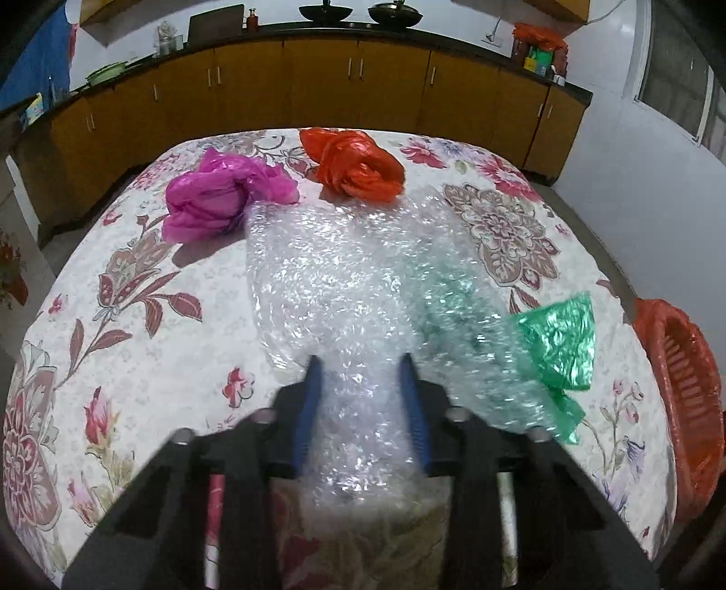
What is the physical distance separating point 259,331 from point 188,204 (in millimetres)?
98

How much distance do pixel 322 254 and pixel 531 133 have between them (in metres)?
1.916

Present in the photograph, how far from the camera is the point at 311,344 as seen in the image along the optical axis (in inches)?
5.34

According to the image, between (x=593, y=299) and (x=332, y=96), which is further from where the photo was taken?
(x=332, y=96)

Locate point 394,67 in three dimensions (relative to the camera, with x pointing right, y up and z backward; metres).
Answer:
(0.175, 1.187, -1.077)

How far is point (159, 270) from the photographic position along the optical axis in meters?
0.161

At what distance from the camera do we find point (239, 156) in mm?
165

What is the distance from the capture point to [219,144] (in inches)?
11.93

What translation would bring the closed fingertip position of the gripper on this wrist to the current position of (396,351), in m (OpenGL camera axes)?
(0.018, 0.008, -0.005)

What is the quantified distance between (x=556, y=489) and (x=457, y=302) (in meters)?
0.119

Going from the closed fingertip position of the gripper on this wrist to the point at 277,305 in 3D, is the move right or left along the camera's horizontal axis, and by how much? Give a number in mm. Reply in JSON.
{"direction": "left", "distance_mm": 46}

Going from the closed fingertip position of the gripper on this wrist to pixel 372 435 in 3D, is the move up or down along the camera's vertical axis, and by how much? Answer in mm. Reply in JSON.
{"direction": "down", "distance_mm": 25}

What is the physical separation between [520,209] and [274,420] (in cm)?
30.2

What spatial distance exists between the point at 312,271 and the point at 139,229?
181mm

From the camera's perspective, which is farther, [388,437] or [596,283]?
[596,283]

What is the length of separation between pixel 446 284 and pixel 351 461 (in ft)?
0.368

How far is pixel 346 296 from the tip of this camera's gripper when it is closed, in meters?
0.043

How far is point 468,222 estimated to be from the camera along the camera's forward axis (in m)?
0.224

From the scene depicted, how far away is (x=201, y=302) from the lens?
0.486ft

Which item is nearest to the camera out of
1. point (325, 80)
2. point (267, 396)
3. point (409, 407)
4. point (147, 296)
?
point (409, 407)

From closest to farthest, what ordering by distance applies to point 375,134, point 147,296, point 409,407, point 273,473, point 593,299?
1. point 273,473
2. point 409,407
3. point 147,296
4. point 593,299
5. point 375,134

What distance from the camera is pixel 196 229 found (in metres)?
0.161

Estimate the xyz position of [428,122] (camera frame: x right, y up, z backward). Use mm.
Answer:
(383, 993, -1331)

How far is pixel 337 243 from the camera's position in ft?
0.583

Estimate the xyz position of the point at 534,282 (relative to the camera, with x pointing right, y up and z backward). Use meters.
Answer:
(0.133, 0.011, -0.184)

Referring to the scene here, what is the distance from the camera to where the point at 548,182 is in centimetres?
163.3
